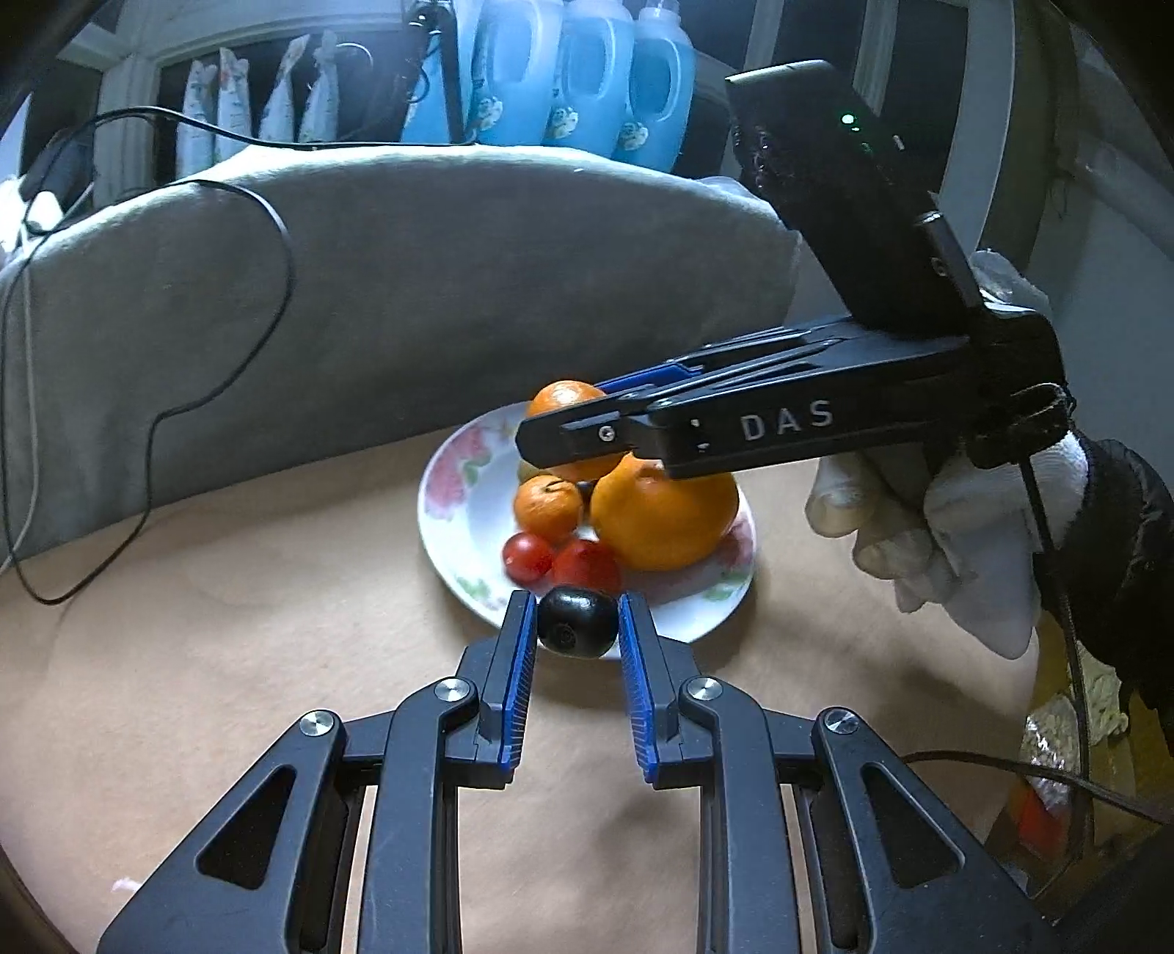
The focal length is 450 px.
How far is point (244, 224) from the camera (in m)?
0.148
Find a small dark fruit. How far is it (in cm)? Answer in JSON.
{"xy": [577, 622], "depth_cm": 11.8}
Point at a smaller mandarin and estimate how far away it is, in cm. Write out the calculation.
Position in the image: (547, 508)
Opposite edges: (517, 491), (580, 524)
Size in pixels = sqrt((580 - 517)^2 + (524 - 491)^2) = 71 px
True size: about 3.7 cm
Distance from the camera = focal length * true size / size in pixels = 450 * 3.7 / 71 = 23.5 cm
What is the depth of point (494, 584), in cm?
20.1
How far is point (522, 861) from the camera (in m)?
0.125
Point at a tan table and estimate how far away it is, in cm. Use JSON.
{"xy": [257, 661], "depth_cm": 15.9}
